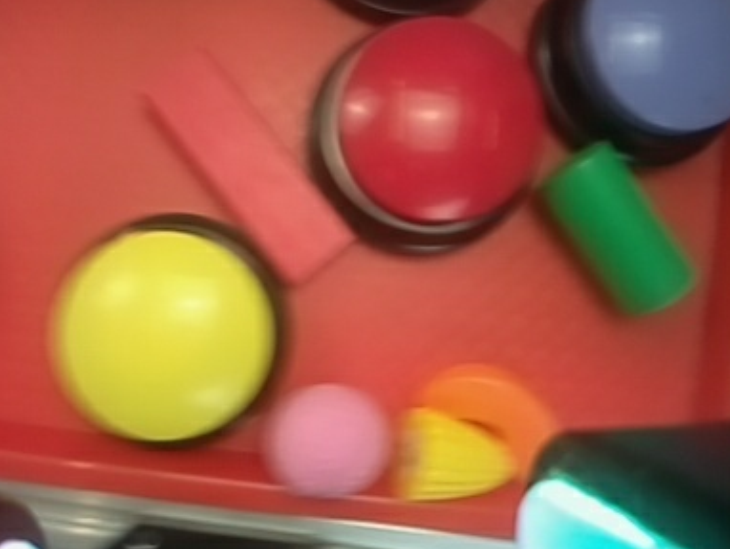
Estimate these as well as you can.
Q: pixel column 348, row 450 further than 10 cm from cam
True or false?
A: True
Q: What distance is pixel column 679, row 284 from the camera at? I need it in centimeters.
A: 23.6 cm
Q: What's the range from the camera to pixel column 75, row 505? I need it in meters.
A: 0.227 m
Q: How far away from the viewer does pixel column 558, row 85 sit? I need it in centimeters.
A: 24.1 cm
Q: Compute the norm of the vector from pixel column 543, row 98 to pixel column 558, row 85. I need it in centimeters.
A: 1.0 cm
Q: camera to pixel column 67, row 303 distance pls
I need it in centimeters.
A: 20.2 cm
